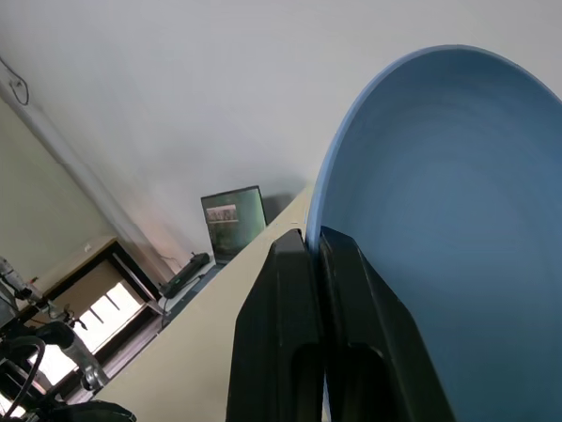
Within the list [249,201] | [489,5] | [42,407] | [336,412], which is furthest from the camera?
[249,201]

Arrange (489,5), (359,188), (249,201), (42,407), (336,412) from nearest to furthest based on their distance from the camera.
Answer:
(336,412), (359,188), (42,407), (489,5), (249,201)

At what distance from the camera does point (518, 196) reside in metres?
0.163

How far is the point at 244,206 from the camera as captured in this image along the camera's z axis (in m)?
0.949

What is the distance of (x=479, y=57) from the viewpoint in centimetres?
14.5

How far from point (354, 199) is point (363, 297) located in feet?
0.189

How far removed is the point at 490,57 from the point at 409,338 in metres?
0.131

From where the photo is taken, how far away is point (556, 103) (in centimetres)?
15.8

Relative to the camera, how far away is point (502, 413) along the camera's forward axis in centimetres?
13.5

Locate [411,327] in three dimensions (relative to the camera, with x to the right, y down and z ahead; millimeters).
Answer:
(24, 21, 68)

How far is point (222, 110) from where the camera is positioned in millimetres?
889

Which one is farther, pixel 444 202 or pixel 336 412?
pixel 444 202

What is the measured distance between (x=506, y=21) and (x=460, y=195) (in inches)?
15.65

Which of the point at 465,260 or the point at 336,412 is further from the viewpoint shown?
the point at 465,260

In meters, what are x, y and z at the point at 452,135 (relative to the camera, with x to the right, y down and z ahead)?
(0.069, -0.030, 0.151)

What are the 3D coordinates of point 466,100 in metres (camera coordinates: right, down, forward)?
(0.076, -0.045, 0.152)

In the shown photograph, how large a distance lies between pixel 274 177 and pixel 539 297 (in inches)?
30.93

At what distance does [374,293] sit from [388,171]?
0.239ft

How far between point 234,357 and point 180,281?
3.707ft

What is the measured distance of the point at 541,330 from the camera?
152mm

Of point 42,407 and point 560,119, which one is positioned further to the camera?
point 42,407

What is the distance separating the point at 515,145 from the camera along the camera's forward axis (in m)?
0.163

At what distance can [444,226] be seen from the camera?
14.4 centimetres
